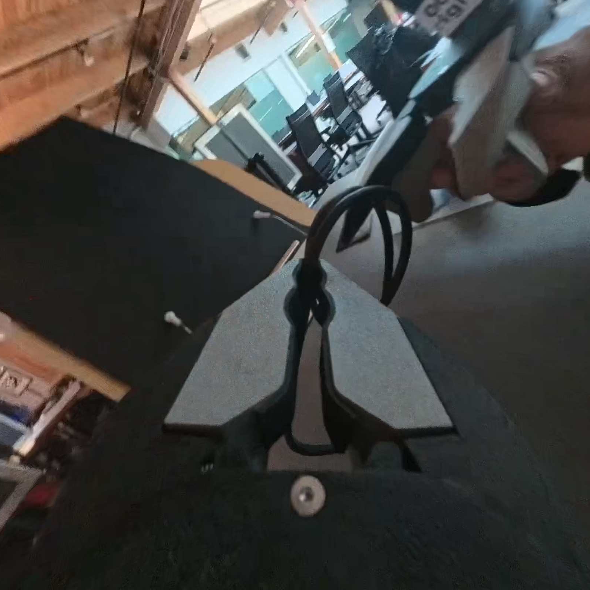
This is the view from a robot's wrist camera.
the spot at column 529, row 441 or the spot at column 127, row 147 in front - the spot at column 529, row 441
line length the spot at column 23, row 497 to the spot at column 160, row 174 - 0.63 m
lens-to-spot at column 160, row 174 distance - 0.44 m
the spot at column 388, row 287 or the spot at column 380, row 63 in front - the spot at column 388, row 287
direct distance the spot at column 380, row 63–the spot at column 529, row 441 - 2.23 m
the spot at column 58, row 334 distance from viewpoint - 0.31 m
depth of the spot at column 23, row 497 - 0.57 m
